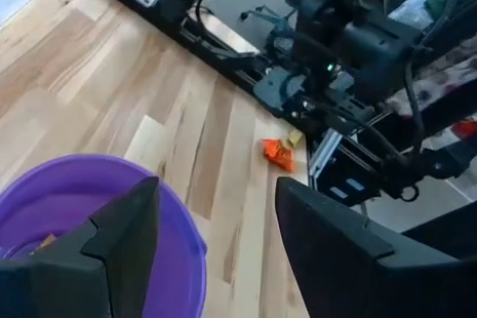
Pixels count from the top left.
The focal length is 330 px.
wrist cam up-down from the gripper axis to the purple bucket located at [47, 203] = 3 inches down
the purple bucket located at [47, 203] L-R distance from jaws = 5 inches left
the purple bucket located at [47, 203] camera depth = 10 inches
